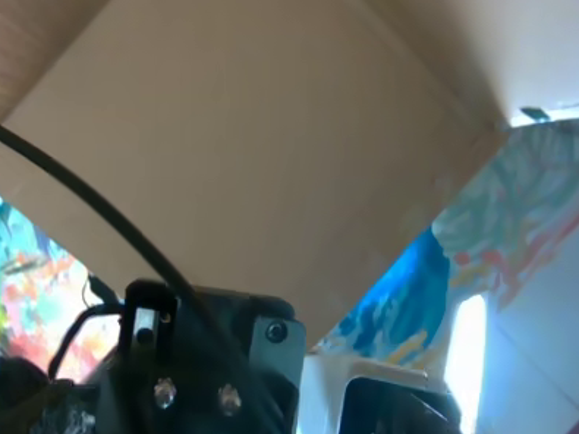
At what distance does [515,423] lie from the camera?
8.830 feet

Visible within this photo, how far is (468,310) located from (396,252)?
5.148ft

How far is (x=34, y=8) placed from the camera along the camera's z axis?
0.698m

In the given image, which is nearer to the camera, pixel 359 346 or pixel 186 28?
pixel 186 28

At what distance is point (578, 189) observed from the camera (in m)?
2.713

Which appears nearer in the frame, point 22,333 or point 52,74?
point 52,74

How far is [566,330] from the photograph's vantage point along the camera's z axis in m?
2.721

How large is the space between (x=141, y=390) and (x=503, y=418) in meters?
3.005

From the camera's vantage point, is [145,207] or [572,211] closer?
[145,207]

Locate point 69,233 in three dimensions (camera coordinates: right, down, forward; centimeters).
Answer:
(-44.2, 3.3, 91.2)

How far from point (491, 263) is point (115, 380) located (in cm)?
276.3

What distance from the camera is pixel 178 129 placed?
92.2 cm

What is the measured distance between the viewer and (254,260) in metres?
0.966

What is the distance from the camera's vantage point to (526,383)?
2.700m

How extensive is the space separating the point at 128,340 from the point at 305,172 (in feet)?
2.697

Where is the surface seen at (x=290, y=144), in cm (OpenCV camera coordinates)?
(0.0, -14.3, 95.8)

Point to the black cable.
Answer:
[22, 145]

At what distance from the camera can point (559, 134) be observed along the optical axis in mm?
2680
